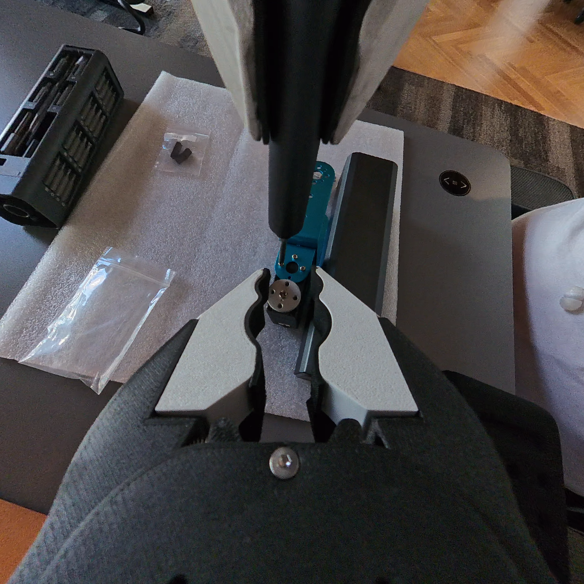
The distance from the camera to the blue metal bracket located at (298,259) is 15.4 cm.
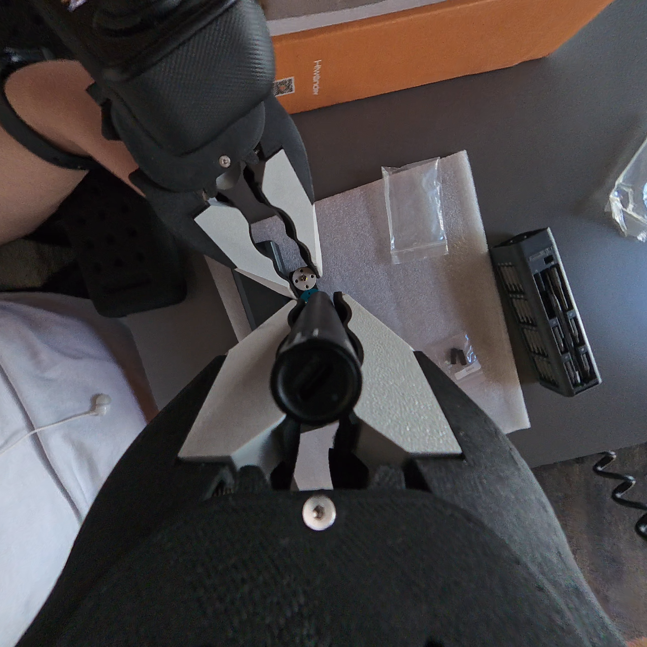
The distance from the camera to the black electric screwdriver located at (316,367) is 5.8 cm.
